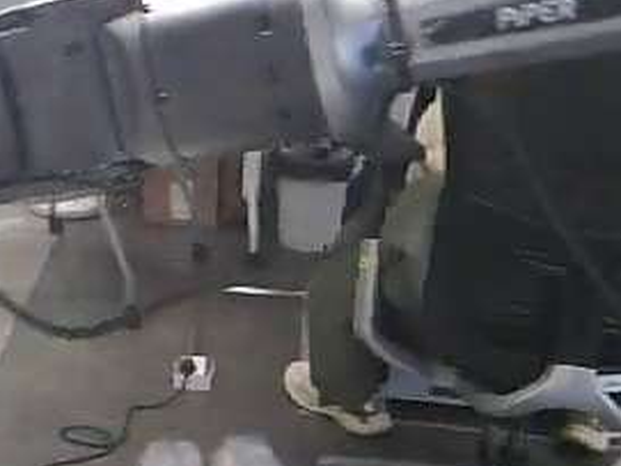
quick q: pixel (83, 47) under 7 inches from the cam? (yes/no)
No

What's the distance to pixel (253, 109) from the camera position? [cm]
Approx. 40.1 centimetres

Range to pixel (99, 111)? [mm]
Approx. 396 millimetres

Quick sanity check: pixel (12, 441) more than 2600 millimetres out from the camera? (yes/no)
No

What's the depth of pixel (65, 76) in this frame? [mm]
Approx. 390 millimetres

